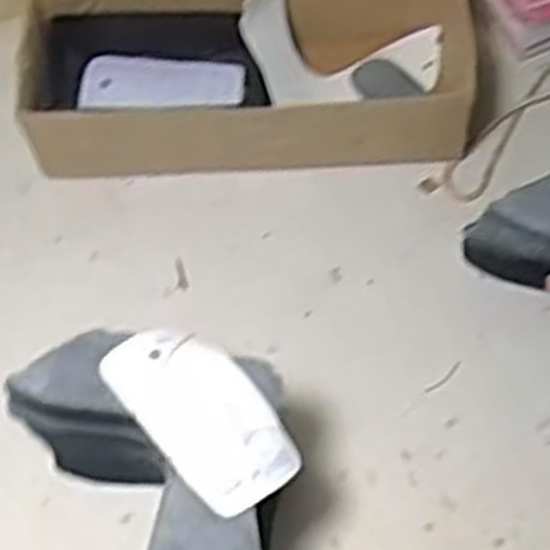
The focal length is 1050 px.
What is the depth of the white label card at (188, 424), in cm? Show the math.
Edge pixels: (139, 332), (271, 495)
True size ≈ 10.0 cm
Size in pixels = sqrt((271 - 139)^2 + (495 - 332)^2) = 210 px
Depth = focal length * true size / size in pixels = 1050 * 10.0 / 210 = 50.0 cm
